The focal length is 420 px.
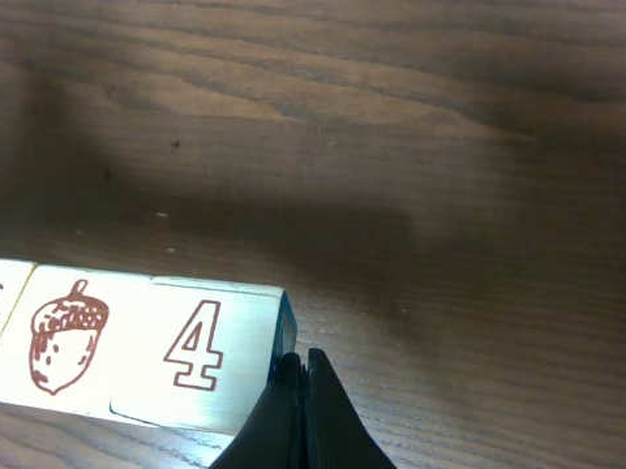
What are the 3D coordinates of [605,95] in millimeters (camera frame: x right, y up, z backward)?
(121, 58, -180)

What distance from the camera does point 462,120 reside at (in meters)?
0.186

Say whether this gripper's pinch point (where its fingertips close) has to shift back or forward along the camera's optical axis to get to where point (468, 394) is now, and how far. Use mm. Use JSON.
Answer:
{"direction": "forward", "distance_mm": 69}

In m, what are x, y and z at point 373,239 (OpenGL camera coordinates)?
(0.025, -0.002, -0.181)

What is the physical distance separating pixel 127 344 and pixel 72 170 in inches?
6.08

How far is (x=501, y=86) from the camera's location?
187mm

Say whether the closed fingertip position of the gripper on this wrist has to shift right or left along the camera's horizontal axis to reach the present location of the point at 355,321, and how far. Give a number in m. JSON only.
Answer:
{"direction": "right", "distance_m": 0.022}

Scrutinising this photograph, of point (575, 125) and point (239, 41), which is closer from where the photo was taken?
point (575, 125)

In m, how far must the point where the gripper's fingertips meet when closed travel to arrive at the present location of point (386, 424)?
0.087

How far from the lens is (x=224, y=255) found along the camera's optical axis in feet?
0.617

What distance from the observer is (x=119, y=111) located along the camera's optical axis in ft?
0.694

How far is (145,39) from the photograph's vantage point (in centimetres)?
21.9

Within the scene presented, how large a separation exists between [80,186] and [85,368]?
14.4 cm

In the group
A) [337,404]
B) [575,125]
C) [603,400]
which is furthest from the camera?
[575,125]

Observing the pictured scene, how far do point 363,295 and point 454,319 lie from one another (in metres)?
0.037

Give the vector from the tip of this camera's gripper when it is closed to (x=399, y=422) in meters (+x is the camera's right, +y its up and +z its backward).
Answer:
(0.038, -0.038, -0.070)

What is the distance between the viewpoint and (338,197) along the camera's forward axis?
0.612 feet

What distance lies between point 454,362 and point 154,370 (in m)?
0.121

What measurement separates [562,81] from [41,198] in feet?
0.821

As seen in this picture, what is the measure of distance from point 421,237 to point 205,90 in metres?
0.126

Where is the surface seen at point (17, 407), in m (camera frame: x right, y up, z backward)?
(-0.136, -0.080, -0.187)

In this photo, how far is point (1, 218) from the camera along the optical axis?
8.20 inches

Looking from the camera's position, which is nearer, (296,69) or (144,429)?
(144,429)

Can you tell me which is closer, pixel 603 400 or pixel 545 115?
pixel 603 400

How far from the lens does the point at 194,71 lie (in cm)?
21.0

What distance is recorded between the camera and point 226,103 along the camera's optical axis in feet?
0.669

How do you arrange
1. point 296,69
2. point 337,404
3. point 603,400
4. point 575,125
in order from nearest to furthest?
point 337,404 → point 603,400 → point 575,125 → point 296,69
